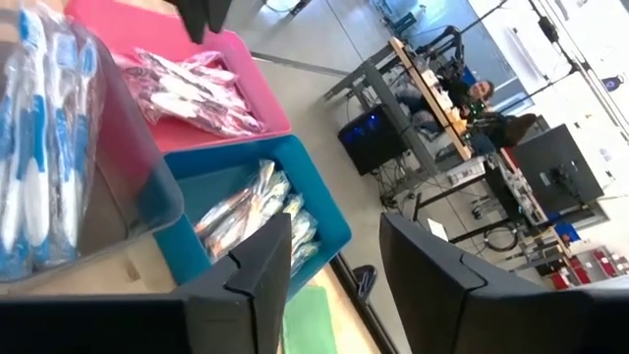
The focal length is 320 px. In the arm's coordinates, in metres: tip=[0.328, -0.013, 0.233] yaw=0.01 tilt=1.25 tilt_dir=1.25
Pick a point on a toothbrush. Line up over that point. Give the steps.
Toothbrush: at (88, 55)
Where the gripper would land: below the image
Offset right in the image ≈ -0.121 m
Offset up in the image ≈ 0.199 m
Image right, in the arm's axes = (cos(yaw), sin(yaw)) = (cos(0.01), sin(0.01)) = (1.000, 0.010)
Image up, in the arm's axes = (-sin(yaw), cos(yaw)) = (-0.010, 1.000)
Move = offset right * image right + offset up * image up = -0.121 * (1.000, 0.010) + 0.199 * (-0.010, 1.000) = (-0.123, 0.198) m
New position = tip + move = (0.328, -0.013) + (-0.123, 0.198) = (0.205, 0.185) m
Length of the move = sqrt((-0.123)^2 + 0.198^2) = 0.233 m
Already lined up (within 0.02 m)? 0.233 >= 0.02, so no
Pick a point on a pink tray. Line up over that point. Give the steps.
Pink tray: at (130, 28)
Where the gripper would land: below the image
Offset right in the image ≈ -0.119 m
Offset up in the image ≈ 0.317 m
Image right, in the arm's axes = (cos(yaw), sin(yaw)) = (cos(0.01), sin(0.01)) = (1.000, 0.010)
Image up, in the arm's axes = (-sin(yaw), cos(yaw)) = (-0.010, 1.000)
Move = offset right * image right + offset up * image up = -0.119 * (1.000, 0.010) + 0.317 * (-0.010, 1.000) = (-0.122, 0.316) m
New position = tip + move = (0.328, -0.013) + (-0.122, 0.316) = (0.206, 0.303) m
Length of the move = sqrt((-0.122)^2 + 0.316^2) = 0.339 m
Already lined up (within 0.02 m)? 0.339 >= 0.02, so no
